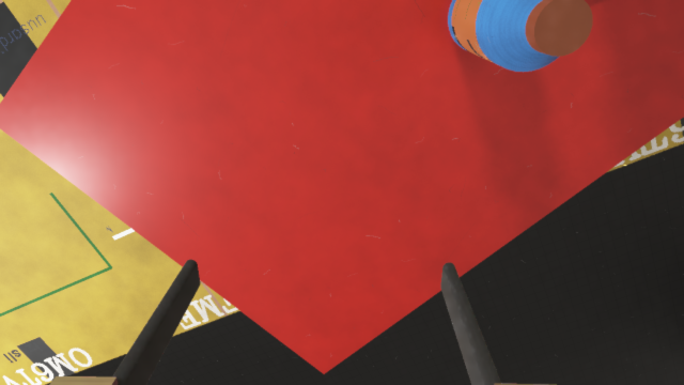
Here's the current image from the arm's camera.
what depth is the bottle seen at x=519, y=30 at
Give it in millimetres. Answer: 246 millimetres
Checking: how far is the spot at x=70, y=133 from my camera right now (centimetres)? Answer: 41.0 centimetres
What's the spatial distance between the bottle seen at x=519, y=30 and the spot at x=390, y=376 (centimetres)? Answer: 131.9 centimetres
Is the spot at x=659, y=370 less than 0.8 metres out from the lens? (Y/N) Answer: N
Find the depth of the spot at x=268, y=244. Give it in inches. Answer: 18.0 inches
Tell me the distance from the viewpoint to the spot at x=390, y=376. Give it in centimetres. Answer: 137.3 centimetres
